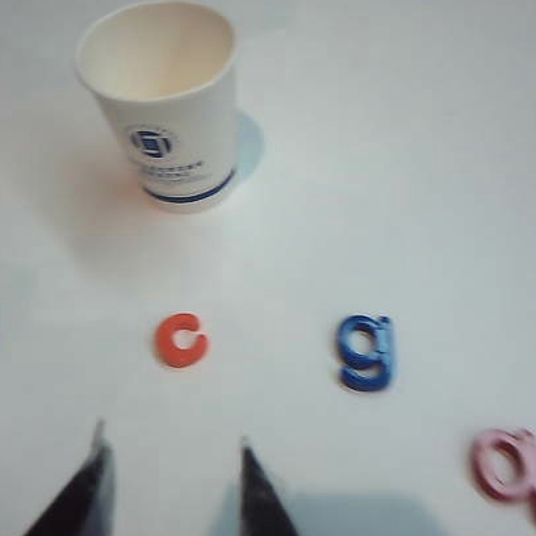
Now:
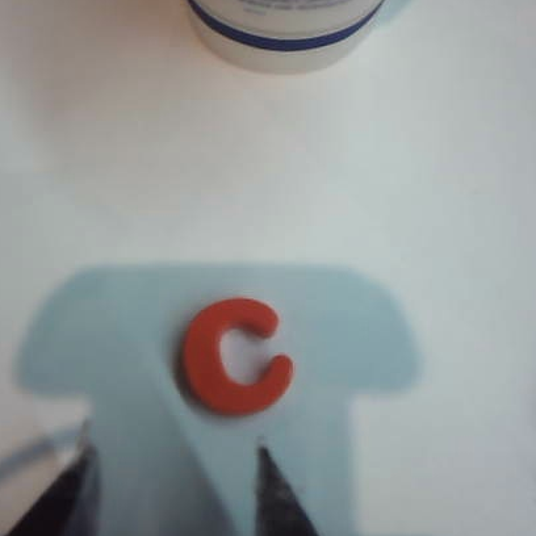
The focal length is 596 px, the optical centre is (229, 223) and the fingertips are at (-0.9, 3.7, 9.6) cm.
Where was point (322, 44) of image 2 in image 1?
[208, 195]
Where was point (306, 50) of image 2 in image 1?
[202, 199]
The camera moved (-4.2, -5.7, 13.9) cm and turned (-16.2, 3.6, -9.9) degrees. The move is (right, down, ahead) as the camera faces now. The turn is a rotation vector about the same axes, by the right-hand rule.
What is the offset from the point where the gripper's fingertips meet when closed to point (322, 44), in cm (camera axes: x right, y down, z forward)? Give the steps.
Match in image 1: (208, 195)
Lens distortion: small
Corrected for the turn = (208, 195) rotated by (16.2, -3.6, 9.9) degrees = (189, 13)
Disparity in x = 189 - 322 = -133 px
Pixels from centre = 189 - 229 = -40 px
Depth = (focal length · move right - pixels from centre · move ahead) / disparity = (596 · (-4.2) - (-40) · 13.9) / (-133) = (-2503.2 - (-556)) / (-133) = -1947.2 / (-133) = 14.6 cm
Right of the camera = (x - centre x) · depth / focal length = (322 - 229) · 14.6 / 596 = 2.3 cm
Down from the camera = (y - centre y) · depth / focal length = (44 - 223) · 14.6 / 596 = -4.4 cm
From the fingertips = (right, down, depth) - fingertips = (2.3, -4.4, 14.6) - (-0.9, 3.7, 9.6) = (3.2, -8.1, 5.0) cm
Is that point where the fingertips would close? no
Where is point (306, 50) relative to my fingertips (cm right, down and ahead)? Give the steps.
Match in image 1: (202, 199)
Lens distortion: small
Corrected for the turn = (202, 199) rotated by (16.2, -3.6, 9.9) degrees = (182, 16)
Disparity in x = 182 - 306 = -124 px
Pixels from centre = 182 - 229 = -47 px
Depth = (focal length · move right - pixels from centre · move ahead) / disparity = (596 · (-4.2) - (-47) · 13.9) / (-124) = (-2503.2 - (-653.3)) / (-124) = -1849.9 / (-124) = 14.9 cm
Right of the camera = (x - centre x) · depth / focal length = (306 - 229) · 14.9 / 596 = 1.9 cm
Down from the camera = (y - centre y) · depth / focal length = (50 - 223) · 14.9 / 596 = -4.3 cm
From the fingertips = (right, down, depth) - fingertips = (1.9, -4.3, 14.9) - (-0.9, 3.7, 9.6) = (2.8, -8.0, 5.3) cm
Is that point where the fingertips would close? no
